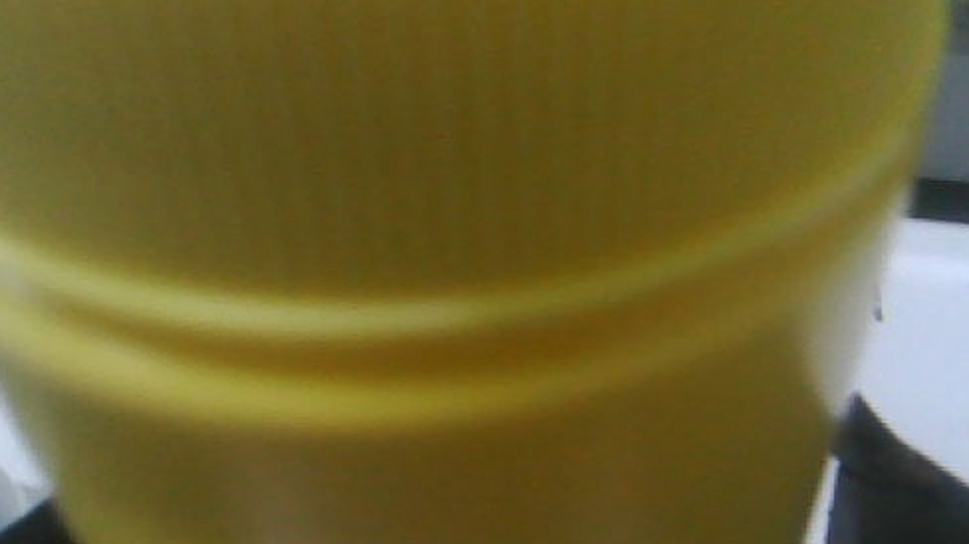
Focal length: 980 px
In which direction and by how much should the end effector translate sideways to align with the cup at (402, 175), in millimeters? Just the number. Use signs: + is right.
-15

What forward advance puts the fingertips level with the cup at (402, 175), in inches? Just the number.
2

